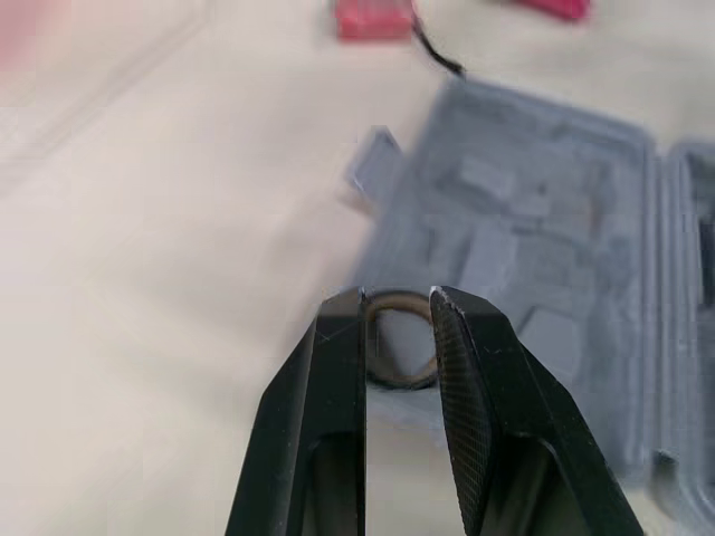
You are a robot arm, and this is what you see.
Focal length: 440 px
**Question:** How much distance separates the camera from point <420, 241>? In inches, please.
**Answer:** ~8.1 inches

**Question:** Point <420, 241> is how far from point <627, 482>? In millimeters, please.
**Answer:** ~120 millimeters

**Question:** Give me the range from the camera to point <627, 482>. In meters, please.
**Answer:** ~0.144 meters

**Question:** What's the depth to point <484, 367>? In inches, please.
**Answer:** ~2.6 inches

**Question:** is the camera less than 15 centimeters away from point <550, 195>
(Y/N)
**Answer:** N

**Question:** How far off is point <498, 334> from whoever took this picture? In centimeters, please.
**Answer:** ~7.2 centimeters

